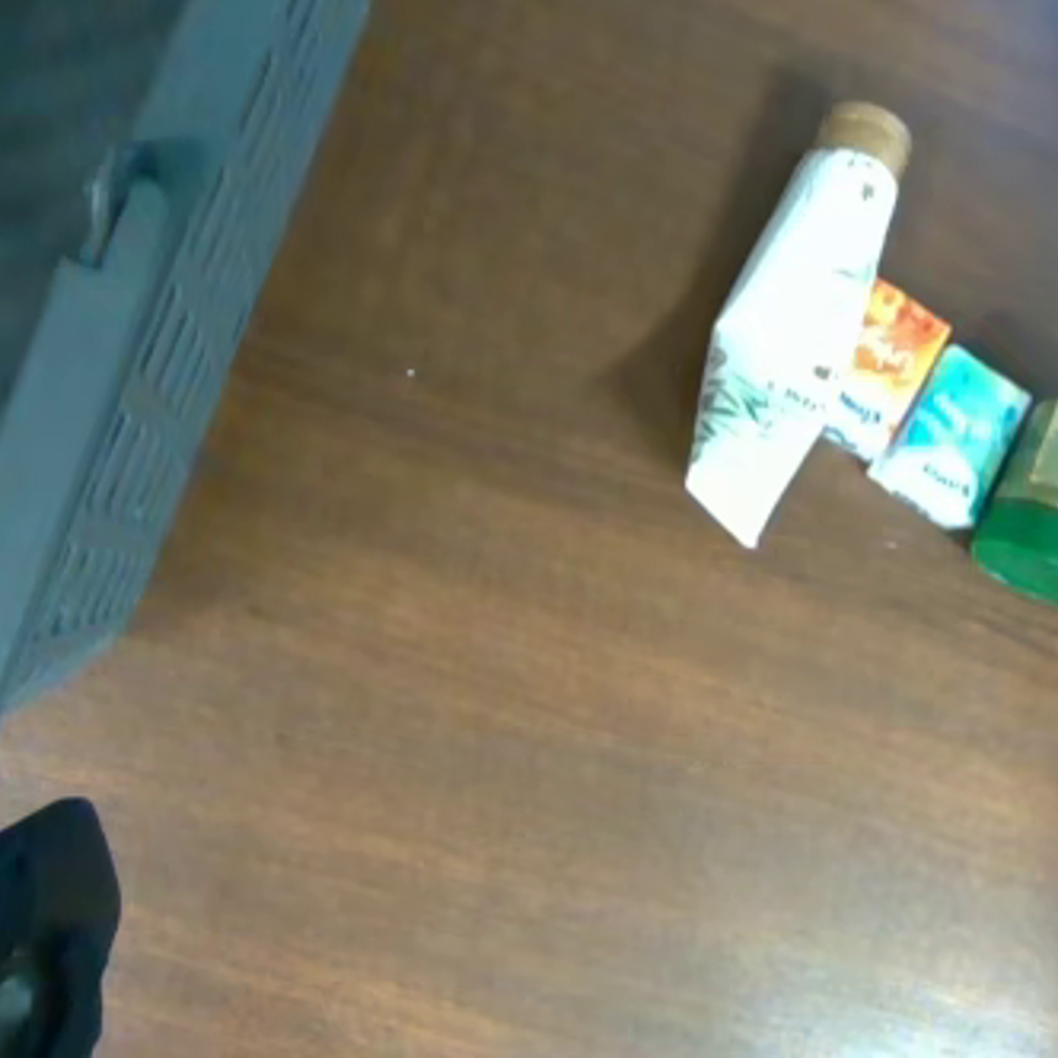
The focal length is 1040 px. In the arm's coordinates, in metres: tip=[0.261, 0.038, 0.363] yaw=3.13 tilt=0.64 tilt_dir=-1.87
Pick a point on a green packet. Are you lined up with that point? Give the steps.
Green packet: at (935, 470)
Spot straight below the gripper: (452, 688)
Gap right in the image ≈ 0.220 m
Gap up in the image ≈ 0.103 m
Image right, in the arm's axes = (cos(yaw), sin(yaw)) = (cos(3.13), sin(3.13)) = (-1.000, 0.012)
Image up, in the arm's axes = (-sin(yaw), cos(yaw)) = (-0.012, -1.000)
Move = gap right · image right + gap up · image up = 0.220 · (-1.000, 0.012) + 0.103 · (-0.012, -1.000) = (-0.221, -0.100) m
New position = tip + move = (0.261, 0.038) + (-0.221, -0.100) = (0.040, -0.062) m
Length of the move = √((-0.221)² + (-0.100)²) = 0.243 m
Lined up (within 0.02 m)? 0.243 ≥ 0.02, so no
